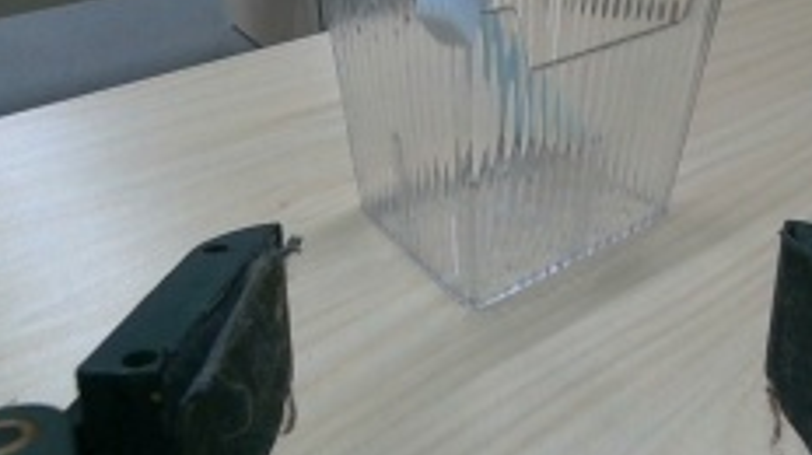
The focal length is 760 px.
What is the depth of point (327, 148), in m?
0.341
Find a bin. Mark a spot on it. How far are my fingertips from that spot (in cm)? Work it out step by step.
Where the fingertips would meet: at (537, 268), depth ≈ 11.4 cm
Bin: at (526, 75), depth ≈ 21.1 cm
Forward = object depth − fingertip depth = 21.1 − 11.4 = 9.7 cm
Right of the fingertips ≈ 0.5 cm
Down from the fingertips ≈ -4.7 cm
Distance = √(forward² + right² + down²) = √(9.7² + 0.5² + (-4.7)²) = 10.8 cm
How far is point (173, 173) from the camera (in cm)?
32.5
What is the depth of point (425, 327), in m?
0.249
